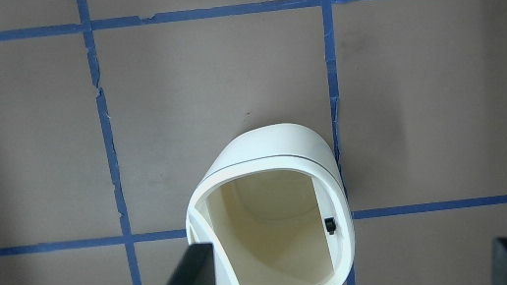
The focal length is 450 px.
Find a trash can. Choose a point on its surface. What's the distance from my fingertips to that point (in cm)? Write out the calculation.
Where the fingertips would meet: at (351, 253), depth ≈ 16.0 cm
Trash can: at (269, 205), depth ≈ 48.9 cm
Ahead = object depth - fingertip depth = 48.9 - 16.0 = 32.9 cm
Right of the fingertips ≈ -6.5 cm
Down from the fingertips ≈ 7.3 cm
Straight-line distance = sqrt(ahead^2 + right^2 + down^2) = sqrt(32.9^2 + (-6.5)^2 + 7.3^2) = 34.3 cm
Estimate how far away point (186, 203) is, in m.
0.493
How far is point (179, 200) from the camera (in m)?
0.493
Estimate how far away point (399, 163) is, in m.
0.490
